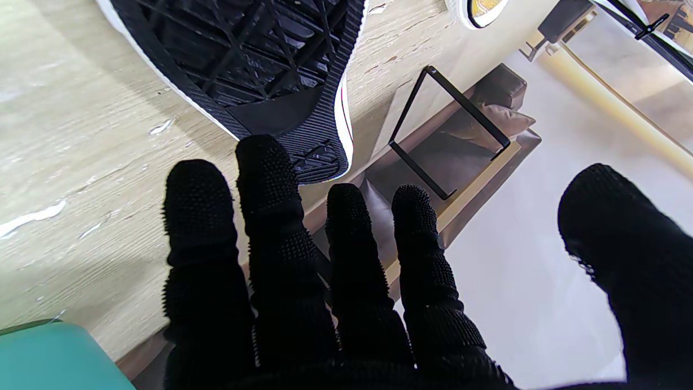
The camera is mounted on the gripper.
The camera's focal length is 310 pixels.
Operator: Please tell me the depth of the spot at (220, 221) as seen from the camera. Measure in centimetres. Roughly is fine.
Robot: 9 cm.
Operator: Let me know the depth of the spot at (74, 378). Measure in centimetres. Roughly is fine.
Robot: 22 cm.
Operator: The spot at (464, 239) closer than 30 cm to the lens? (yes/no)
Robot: No.
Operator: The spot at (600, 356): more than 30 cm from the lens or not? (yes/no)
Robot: Yes.
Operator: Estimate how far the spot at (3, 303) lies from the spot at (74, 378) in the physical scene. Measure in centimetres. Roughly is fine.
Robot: 7 cm.
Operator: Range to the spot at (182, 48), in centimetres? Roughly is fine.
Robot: 11 cm.
